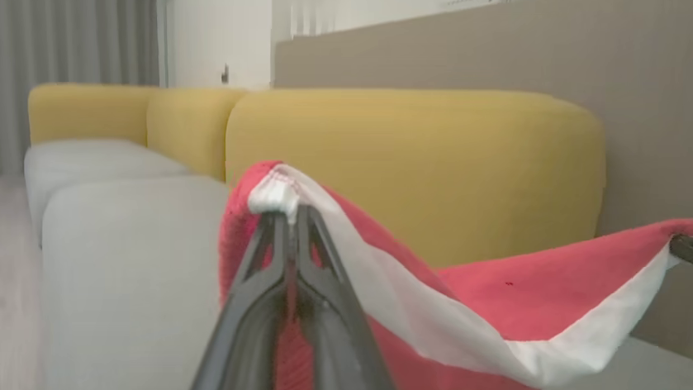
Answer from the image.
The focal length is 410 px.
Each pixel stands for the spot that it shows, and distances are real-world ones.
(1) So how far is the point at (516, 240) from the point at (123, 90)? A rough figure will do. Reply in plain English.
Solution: Around 248 cm, point to point.
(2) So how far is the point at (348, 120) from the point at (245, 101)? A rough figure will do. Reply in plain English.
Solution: Around 60 cm, point to point.
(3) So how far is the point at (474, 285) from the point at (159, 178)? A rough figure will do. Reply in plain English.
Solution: Around 126 cm, point to point.
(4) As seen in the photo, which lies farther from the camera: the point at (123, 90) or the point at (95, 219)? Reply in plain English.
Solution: The farther one is the point at (123, 90).
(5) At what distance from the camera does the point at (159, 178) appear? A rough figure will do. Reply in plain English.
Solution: Depth: 128 cm.
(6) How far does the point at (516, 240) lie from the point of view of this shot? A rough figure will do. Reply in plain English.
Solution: It's 69 cm away.
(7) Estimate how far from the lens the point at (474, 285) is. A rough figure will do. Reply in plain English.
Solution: It's about 24 cm away.
